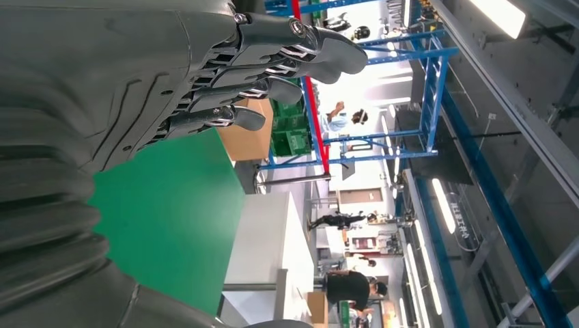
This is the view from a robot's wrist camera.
Is pixel (99, 181) more distant from the camera than 40 in? Reply YES or NO.
Answer: NO
